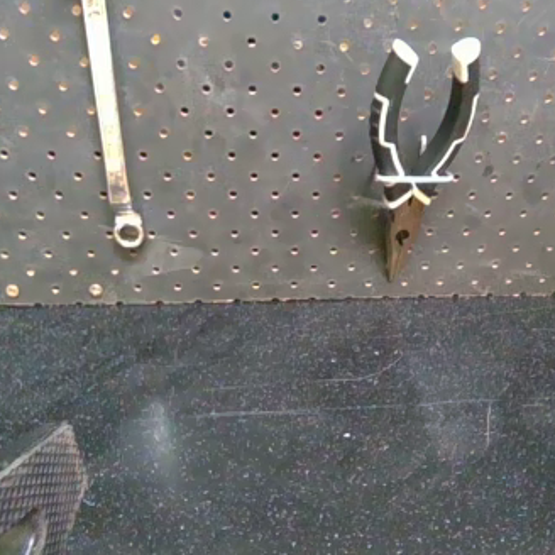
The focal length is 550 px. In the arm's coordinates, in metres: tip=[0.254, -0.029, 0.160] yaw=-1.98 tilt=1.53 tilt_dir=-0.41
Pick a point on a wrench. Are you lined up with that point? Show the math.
Wrench: at (104, 80)
Going straight down, the gripper lands: below the picture
Error right in the picture ≈ -0.141 m
Error up in the picture ≈ 0.229 m
Picture right, in the arm's axes = (cos(yaw), sin(yaw)) = (cos(-1.98), sin(-1.98)) = (-0.398, -0.917)
Picture up, in the arm's axes = (-sin(yaw), cos(yaw)) = (0.917, -0.398)
Move = error right × picture right + error up × picture up = -0.141 × (-0.398, -0.917) + 0.229 × (0.917, -0.398) = (0.266, 0.038) m
New position = tip + move = (0.254, -0.029) + (0.266, 0.038) = (0.520, 0.009) m
Length of the move = √(0.266² + 0.038²) = 0.269 m
Lined up (within 0.02 m)? 0.269 ≥ 0.02, so no
